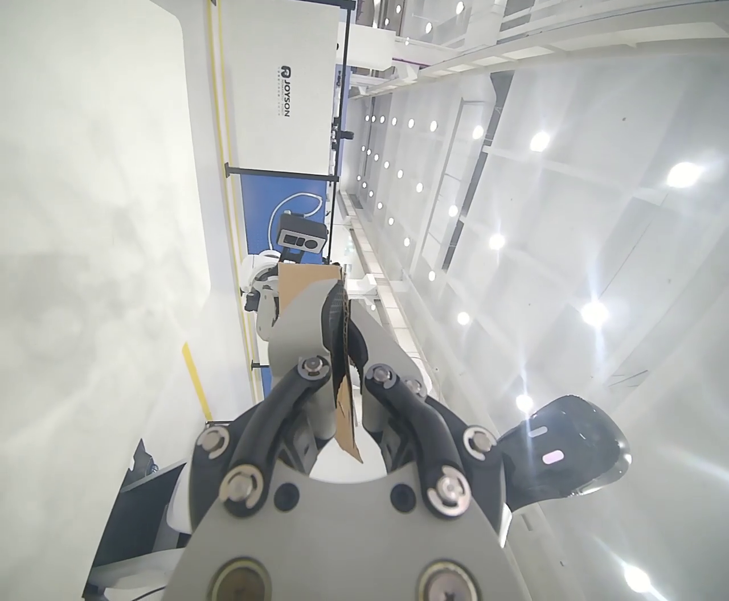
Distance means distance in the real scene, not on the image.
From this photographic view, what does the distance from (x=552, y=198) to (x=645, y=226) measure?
4.452 feet

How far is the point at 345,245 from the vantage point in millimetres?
8590

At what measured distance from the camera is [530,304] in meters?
4.520

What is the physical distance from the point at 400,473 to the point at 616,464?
616mm

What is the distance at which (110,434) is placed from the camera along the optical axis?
353 millimetres

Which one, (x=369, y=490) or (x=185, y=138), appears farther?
(x=185, y=138)

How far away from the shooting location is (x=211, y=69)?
2.243m

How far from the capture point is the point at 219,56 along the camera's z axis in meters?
2.259

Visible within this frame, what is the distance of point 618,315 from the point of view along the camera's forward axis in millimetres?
3400

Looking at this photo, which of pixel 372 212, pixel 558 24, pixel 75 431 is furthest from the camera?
pixel 372 212

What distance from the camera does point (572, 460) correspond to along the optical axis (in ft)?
1.521

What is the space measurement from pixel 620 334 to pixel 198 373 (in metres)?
4.942

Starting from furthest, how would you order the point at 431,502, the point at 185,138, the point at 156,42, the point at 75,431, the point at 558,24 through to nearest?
the point at 558,24
the point at 185,138
the point at 156,42
the point at 75,431
the point at 431,502

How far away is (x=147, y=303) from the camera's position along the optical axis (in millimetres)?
442

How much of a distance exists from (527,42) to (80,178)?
18.876 feet

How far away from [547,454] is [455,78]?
309.28 inches

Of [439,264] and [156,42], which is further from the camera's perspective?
[439,264]

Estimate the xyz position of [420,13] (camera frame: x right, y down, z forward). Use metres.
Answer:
(1.556, -6.301, 5.439)

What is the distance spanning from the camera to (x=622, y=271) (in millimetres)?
3361

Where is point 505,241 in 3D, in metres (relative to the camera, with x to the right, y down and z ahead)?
(2.892, -1.196, 4.948)

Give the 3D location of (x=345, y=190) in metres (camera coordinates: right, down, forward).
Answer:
(-0.085, -3.919, 9.256)

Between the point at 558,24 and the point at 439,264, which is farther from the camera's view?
the point at 439,264

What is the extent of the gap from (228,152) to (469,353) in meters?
5.407
